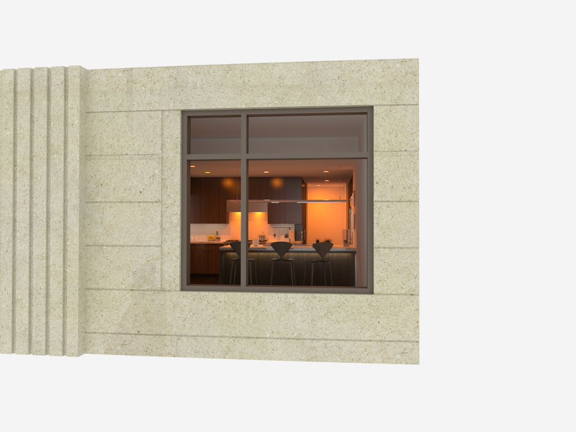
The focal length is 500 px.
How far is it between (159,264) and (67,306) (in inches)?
47.8

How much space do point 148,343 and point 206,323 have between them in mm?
766

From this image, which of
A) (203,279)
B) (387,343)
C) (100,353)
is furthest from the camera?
(203,279)

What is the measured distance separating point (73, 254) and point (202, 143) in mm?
4017

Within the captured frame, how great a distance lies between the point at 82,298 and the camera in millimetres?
6098

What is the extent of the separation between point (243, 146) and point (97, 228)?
6.83 ft

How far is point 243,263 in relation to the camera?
6004 millimetres

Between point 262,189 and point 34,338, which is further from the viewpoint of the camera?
point 262,189

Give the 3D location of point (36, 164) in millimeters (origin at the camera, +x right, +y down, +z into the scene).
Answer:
(-3082, -630, 6108)

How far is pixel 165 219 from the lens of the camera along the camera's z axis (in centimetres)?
607

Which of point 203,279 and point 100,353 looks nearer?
point 100,353

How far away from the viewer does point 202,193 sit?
1304cm

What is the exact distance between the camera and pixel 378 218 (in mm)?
5765

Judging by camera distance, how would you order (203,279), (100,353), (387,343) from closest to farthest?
1. (387,343)
2. (100,353)
3. (203,279)

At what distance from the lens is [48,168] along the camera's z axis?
6124 millimetres

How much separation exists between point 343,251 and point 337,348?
4.08 meters

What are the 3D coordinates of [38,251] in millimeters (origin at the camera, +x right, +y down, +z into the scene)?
(-3046, 429, 6091)

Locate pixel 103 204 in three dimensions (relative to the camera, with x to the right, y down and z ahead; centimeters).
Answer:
(-228, -14, 615)

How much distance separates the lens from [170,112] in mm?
6071

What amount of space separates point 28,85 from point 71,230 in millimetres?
1874

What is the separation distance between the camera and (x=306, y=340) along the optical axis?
5.83 metres

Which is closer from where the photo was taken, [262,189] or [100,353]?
[100,353]

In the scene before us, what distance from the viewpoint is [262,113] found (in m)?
6.00
